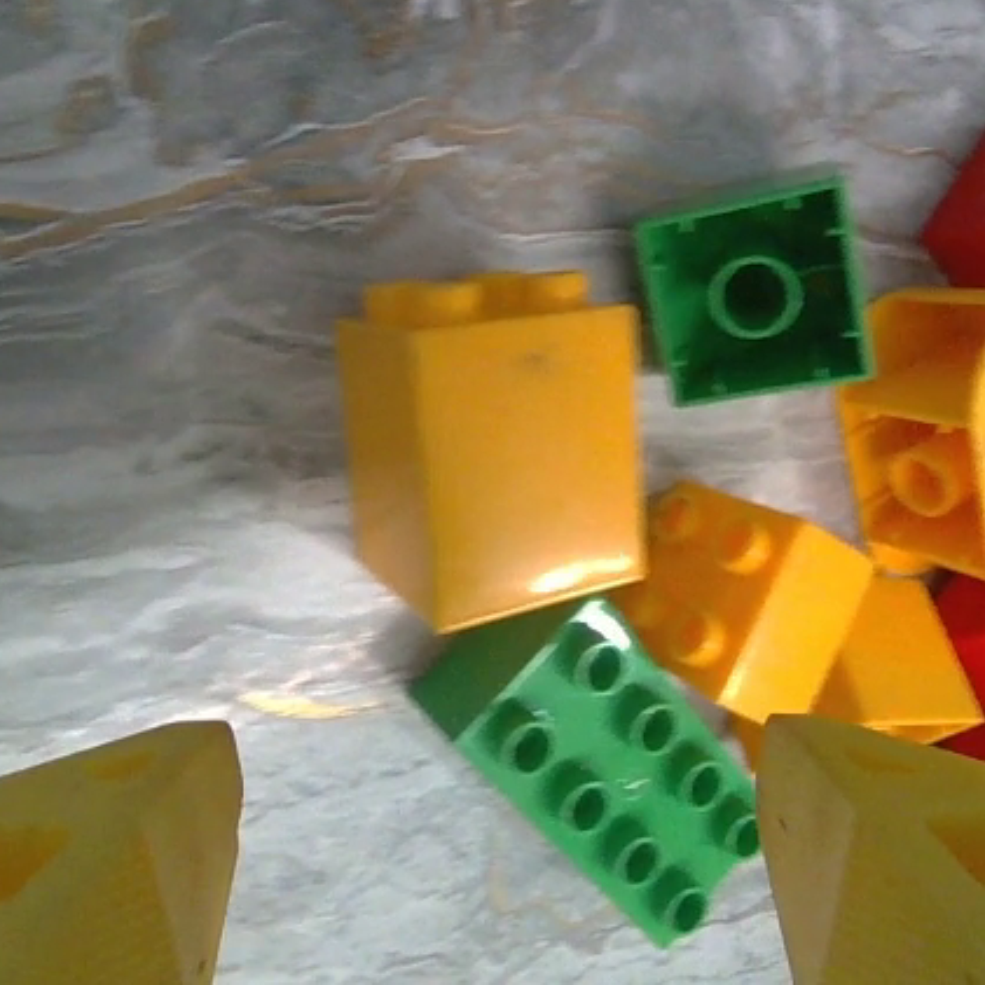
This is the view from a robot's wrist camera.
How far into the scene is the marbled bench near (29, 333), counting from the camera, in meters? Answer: Close to 0.12 meters.
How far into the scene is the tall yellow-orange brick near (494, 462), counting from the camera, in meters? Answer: Close to 0.11 meters.
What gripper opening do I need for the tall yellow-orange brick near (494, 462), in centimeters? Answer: 4 centimeters wide.
